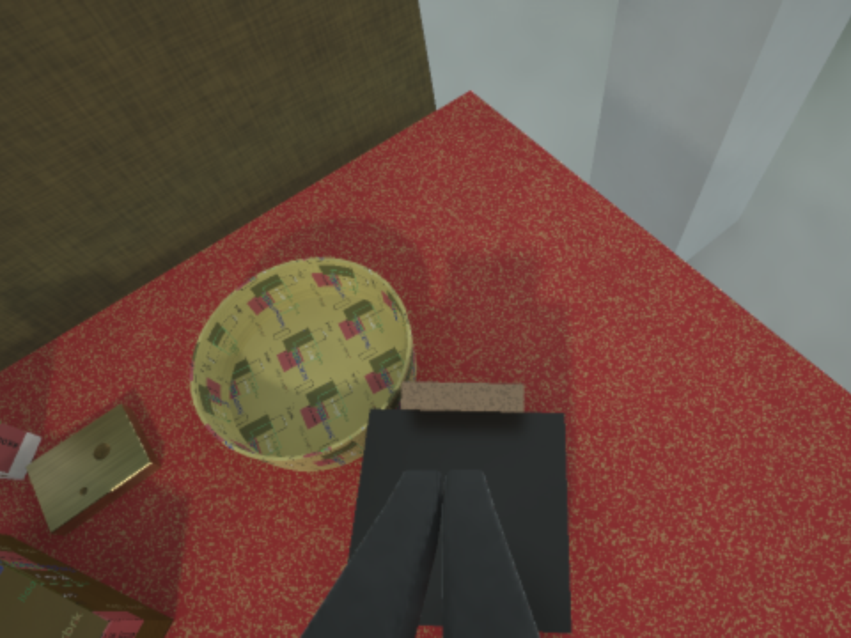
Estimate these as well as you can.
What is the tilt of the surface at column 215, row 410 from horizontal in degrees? 85
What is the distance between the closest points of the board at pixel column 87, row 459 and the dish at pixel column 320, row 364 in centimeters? 5
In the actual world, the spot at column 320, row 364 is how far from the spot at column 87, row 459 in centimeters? 17
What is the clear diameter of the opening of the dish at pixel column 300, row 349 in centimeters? 14
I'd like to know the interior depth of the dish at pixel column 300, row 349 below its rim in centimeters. 4
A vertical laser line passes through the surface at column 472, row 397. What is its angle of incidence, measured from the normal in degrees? 19
